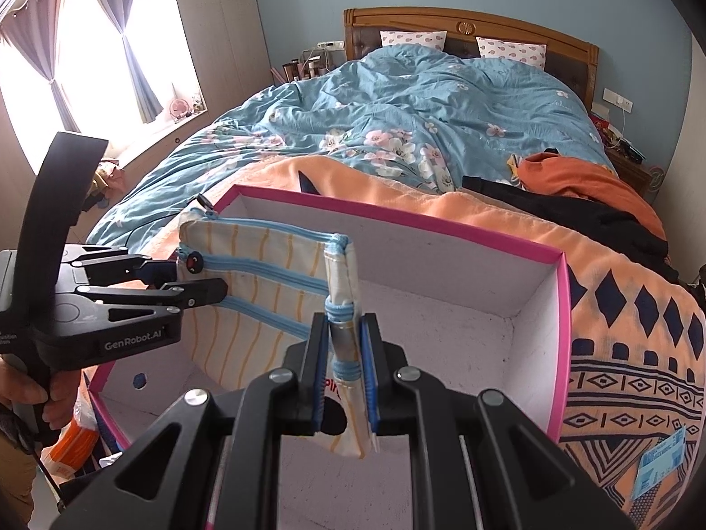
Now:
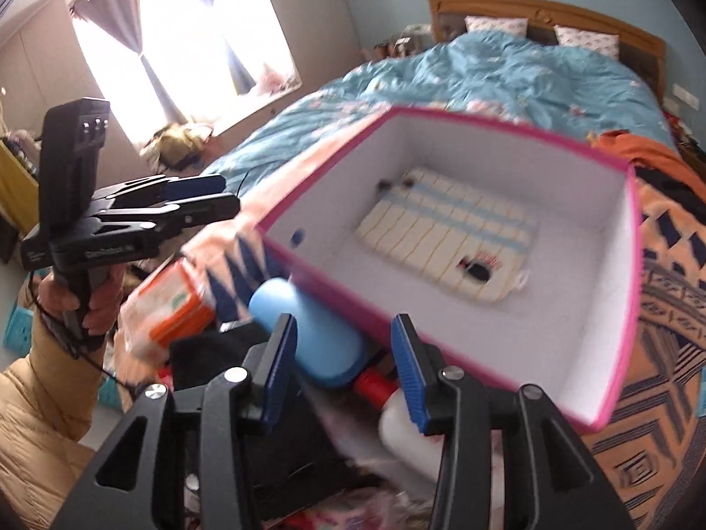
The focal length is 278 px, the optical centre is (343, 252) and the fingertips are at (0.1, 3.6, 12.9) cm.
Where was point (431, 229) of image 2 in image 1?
[278, 343]
